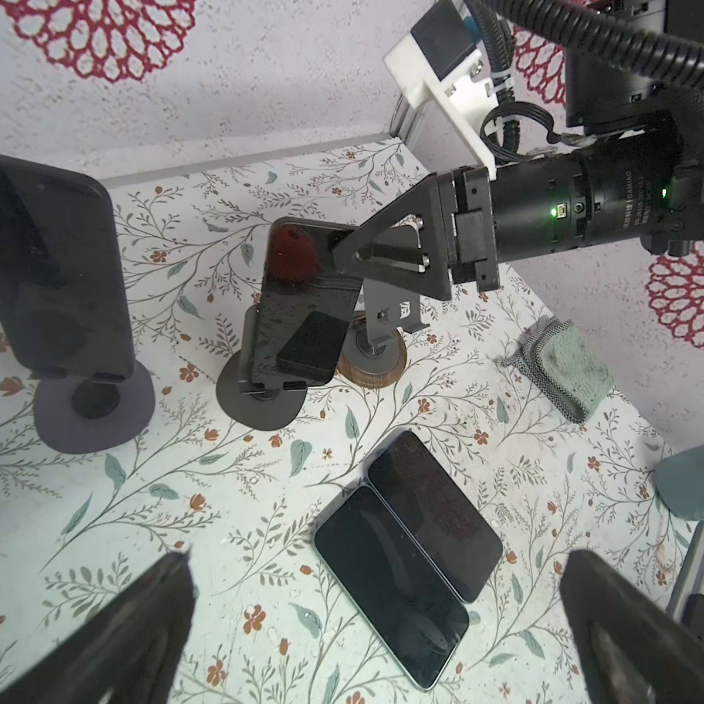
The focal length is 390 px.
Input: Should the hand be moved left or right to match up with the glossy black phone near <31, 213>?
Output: Left.
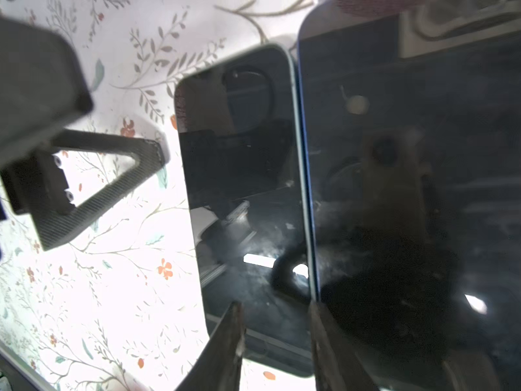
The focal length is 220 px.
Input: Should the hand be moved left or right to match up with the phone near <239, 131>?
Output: Left.
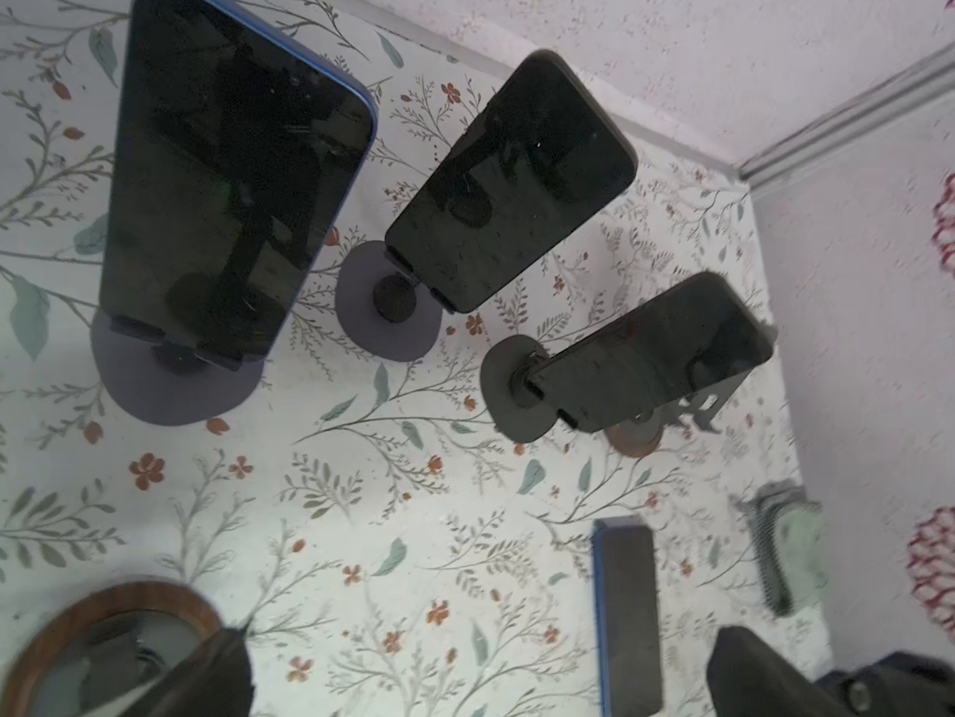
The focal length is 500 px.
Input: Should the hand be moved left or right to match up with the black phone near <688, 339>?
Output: Right.
